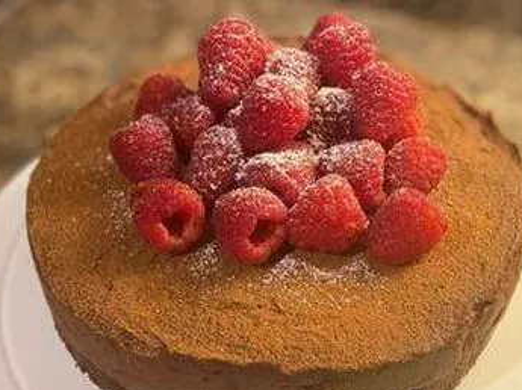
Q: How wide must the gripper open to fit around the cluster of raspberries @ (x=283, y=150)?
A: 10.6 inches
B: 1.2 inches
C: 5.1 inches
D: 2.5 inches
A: C
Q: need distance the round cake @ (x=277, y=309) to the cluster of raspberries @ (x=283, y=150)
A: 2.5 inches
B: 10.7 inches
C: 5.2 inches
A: A
